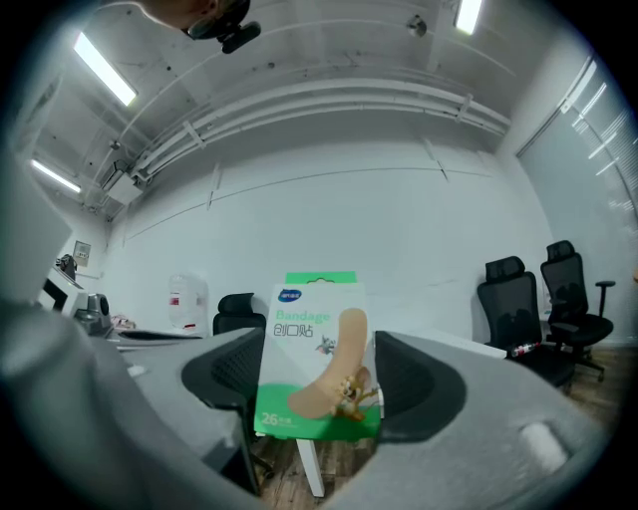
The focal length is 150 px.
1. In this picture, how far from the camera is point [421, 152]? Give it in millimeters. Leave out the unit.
1300
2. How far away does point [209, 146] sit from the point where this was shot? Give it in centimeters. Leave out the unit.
169.0
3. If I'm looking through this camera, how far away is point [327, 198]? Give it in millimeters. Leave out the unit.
1232
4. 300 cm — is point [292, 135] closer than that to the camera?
yes
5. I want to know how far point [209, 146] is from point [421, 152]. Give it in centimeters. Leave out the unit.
287.4
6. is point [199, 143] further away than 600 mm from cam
yes
